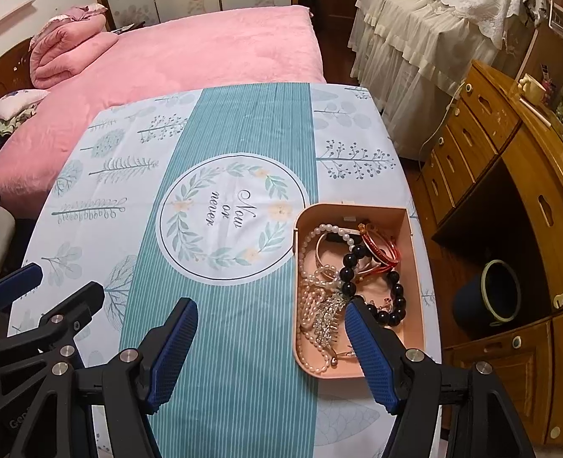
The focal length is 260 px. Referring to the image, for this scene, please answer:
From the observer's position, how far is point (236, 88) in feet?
1.618

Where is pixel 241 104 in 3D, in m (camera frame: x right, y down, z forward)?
(-0.076, -0.243, 0.459)

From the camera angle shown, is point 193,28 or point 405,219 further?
point 193,28

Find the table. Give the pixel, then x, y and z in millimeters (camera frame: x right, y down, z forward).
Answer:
(243, 126), at (-64, -177, 420)

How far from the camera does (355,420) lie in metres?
0.206

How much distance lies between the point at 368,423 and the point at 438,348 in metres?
0.119

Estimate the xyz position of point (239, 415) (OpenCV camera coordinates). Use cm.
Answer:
(-4.1, 19.1, 21.2)

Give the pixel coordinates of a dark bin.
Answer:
(487, 294)

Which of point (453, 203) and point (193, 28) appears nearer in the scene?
point (453, 203)

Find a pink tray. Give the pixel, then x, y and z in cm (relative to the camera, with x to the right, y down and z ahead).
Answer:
[411, 271], at (14.1, 4.4, 25.1)

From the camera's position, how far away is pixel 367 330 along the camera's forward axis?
9.3 centimetres

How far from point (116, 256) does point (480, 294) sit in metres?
1.051

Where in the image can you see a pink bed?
(193, 46)

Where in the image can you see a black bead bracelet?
[348, 275]

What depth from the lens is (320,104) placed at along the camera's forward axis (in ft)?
1.500

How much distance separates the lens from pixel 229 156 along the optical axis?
0.384 m

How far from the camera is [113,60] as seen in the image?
1.074 meters

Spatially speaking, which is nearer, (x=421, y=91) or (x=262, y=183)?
(x=262, y=183)

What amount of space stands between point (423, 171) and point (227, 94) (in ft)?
3.421

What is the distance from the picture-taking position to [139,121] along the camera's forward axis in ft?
1.489

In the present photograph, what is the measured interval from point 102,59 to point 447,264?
235.6 centimetres

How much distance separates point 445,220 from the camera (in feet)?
3.087

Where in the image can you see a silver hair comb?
(329, 315)
